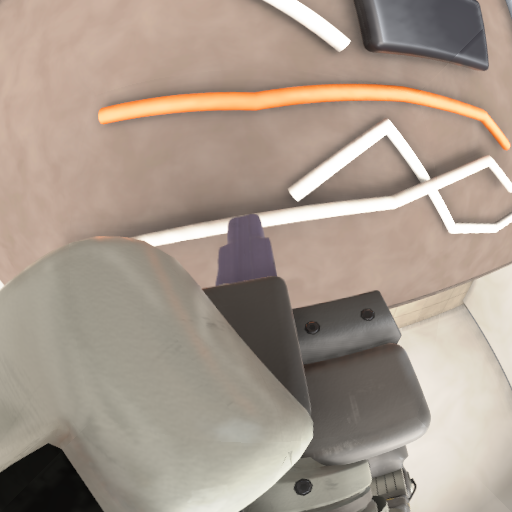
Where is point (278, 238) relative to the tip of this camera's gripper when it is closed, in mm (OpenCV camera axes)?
(30, -4, 103)

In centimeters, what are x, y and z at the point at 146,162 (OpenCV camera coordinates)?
(-10.3, -8.8, 19.6)

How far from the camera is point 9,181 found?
17.4cm

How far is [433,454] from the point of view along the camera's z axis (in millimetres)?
909

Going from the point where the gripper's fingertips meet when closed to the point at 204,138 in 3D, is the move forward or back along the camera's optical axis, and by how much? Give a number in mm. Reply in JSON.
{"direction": "forward", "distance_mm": 31}

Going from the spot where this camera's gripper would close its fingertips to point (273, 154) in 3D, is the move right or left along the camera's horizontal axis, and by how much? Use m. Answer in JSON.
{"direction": "right", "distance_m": 0.021}

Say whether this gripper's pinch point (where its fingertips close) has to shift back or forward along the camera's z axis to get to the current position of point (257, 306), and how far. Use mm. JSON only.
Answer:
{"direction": "back", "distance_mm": 107}

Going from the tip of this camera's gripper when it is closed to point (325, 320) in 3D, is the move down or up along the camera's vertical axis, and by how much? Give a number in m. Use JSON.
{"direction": "down", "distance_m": 0.035}

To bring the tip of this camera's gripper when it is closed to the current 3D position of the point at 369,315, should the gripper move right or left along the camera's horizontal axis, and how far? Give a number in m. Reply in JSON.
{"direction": "right", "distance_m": 0.040}

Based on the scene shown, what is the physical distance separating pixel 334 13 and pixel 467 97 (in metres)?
0.18

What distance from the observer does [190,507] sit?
0.01 metres

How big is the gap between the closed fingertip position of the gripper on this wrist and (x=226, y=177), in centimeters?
8.4

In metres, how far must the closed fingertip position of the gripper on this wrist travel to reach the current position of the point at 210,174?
0.09

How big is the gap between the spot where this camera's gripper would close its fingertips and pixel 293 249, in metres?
0.12

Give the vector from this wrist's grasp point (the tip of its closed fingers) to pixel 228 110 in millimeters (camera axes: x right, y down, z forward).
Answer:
(-18, -108, 17)

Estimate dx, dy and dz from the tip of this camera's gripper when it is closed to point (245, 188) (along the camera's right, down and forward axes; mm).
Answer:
(-5, -50, 64)

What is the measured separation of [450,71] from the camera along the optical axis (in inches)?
5.30

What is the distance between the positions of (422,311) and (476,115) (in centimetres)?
207.3

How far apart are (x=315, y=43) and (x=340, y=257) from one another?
238 millimetres

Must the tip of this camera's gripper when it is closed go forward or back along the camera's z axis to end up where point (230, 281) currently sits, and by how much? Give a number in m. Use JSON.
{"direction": "back", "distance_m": 0.054}
